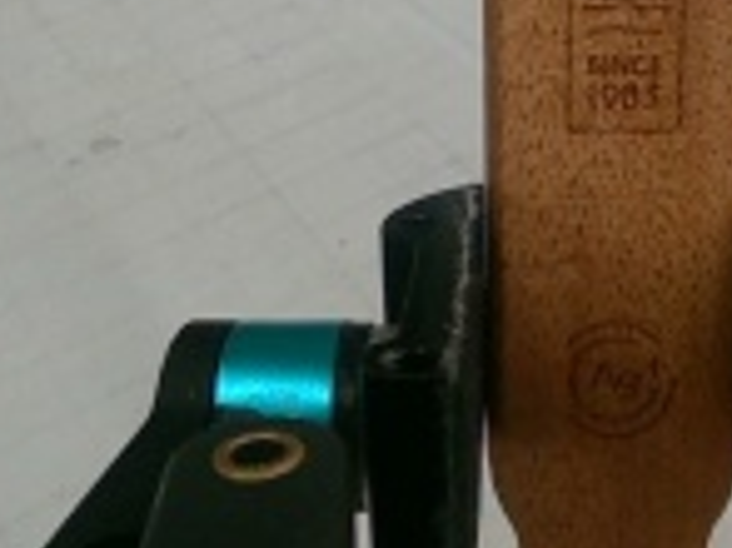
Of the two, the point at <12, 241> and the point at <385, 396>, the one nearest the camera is the point at <385, 396>.
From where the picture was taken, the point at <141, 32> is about 0.362 m away.
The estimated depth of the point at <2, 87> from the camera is 0.347 m.
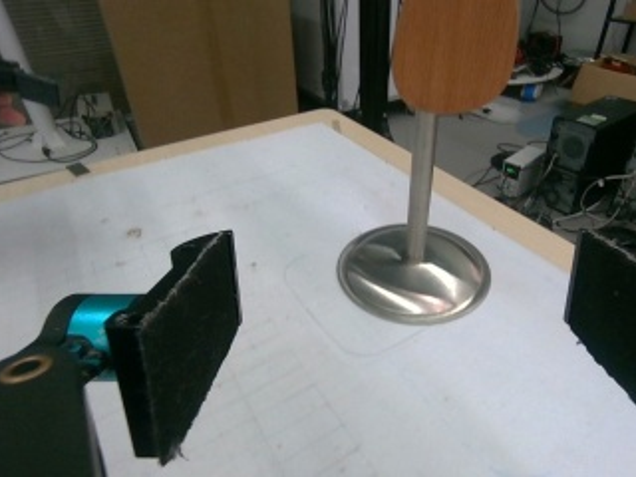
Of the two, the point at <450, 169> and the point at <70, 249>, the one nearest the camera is the point at <70, 249>.
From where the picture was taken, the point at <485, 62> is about 0.254 m away.
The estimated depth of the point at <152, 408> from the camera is 0.067 m.
